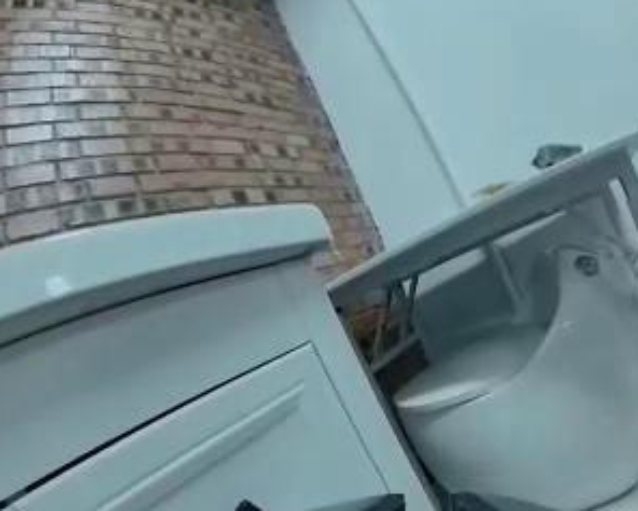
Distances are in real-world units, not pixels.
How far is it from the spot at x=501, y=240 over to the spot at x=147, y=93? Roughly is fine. I get 115 centimeters.
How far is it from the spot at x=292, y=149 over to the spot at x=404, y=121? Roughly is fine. I get 41 centimeters.
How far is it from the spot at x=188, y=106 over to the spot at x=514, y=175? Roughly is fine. I get 102 centimeters.
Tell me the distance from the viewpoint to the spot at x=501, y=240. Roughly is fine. It's roughly 92 centimeters from the lens.
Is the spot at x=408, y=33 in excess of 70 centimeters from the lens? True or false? true
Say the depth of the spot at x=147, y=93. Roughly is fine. Around 95 centimeters.
